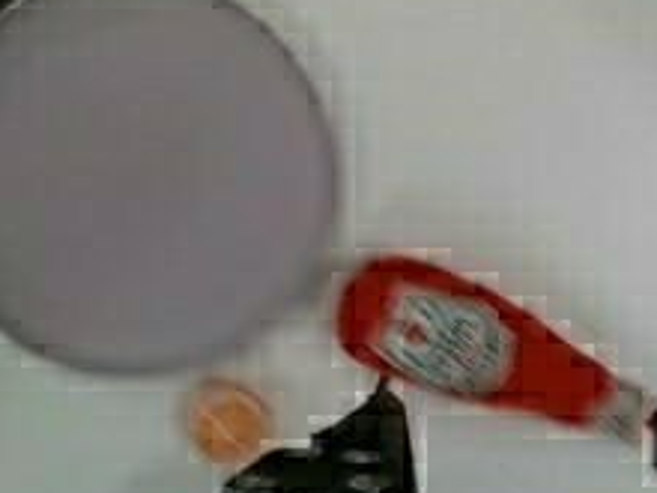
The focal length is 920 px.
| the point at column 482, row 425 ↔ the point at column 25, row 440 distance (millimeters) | 279 |
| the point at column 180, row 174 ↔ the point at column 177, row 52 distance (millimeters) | 74 |
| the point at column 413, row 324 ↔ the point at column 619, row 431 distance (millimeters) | 145 |
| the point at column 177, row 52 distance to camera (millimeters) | 565 |
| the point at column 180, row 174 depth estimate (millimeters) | 567 |
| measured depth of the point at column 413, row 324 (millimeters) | 532 |
